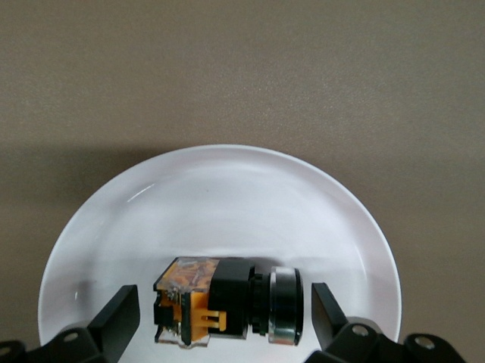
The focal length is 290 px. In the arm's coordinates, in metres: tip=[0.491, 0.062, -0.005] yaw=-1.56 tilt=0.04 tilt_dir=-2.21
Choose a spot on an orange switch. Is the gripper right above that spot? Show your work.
Orange switch: pixel (220, 298)
Going straight down, the gripper lands at: (224, 289)
Gap right in the picture ≈ -0.001 m
Gap up in the picture ≈ 0.014 m, after correcting for the viewing angle (in raw pixels, the point is below the landing spot)
Picture right, in the arm's axes = (cos(yaw), sin(yaw)) = (cos(-1.56), sin(-1.56)) = (0.011, -1.000)
Picture up, in the arm's axes = (-sin(yaw), cos(yaw)) = (1.000, 0.011)
Move = gap right × picture right + gap up × picture up = -0.001 × (0.011, -1.000) + 0.014 × (1.000, 0.011) = (0.014, 0.001) m
New position = tip + move = (0.491, 0.062) + (0.014, 0.001) = (0.505, 0.063) m
Distance to move = √(0.014² + 0.001²) = 0.014 m
Lined up (within 0.02 m)? 0.014 < 0.02, so yes
